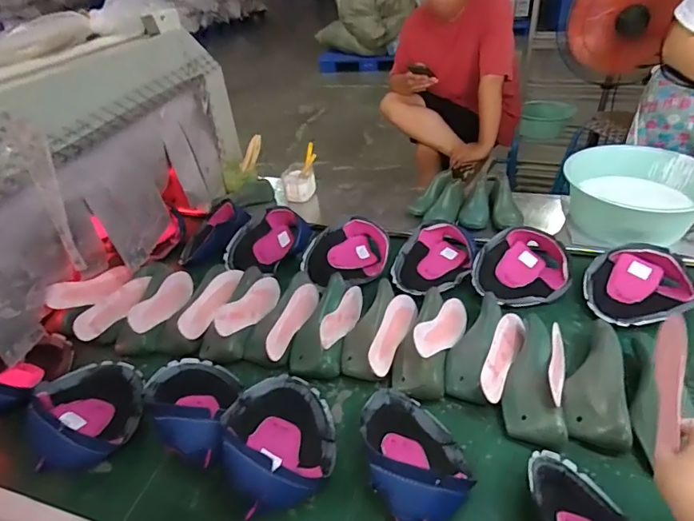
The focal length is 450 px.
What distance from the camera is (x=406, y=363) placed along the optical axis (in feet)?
2.54

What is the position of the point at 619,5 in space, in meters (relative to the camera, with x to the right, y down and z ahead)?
(1.119, -1.050, 1.846)

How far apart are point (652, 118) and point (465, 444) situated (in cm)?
98.4

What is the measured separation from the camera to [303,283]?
3.113ft

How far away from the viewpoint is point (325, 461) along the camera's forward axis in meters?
0.67

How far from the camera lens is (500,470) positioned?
2.153 ft

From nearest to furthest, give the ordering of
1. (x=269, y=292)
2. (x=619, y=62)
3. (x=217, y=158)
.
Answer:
(x=269, y=292)
(x=217, y=158)
(x=619, y=62)

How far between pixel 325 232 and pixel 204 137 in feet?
1.58

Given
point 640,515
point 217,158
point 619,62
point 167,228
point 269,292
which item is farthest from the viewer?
point 619,62

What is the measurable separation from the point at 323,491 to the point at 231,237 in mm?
648

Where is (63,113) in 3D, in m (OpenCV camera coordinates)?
(-0.525, -0.273, 0.832)

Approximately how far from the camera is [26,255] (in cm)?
80.1

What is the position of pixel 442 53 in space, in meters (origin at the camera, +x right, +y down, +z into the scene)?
(0.401, -0.871, 1.884)

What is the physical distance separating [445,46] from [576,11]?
0.55 metres

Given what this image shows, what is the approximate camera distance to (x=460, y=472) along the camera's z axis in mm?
632

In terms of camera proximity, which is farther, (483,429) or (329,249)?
(329,249)

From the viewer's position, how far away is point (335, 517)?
615mm

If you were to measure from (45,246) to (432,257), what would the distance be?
780mm

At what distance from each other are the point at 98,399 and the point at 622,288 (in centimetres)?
100.6

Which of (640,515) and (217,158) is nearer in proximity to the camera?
(640,515)

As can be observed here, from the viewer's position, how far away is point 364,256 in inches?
41.99

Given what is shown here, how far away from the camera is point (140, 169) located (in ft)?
3.32
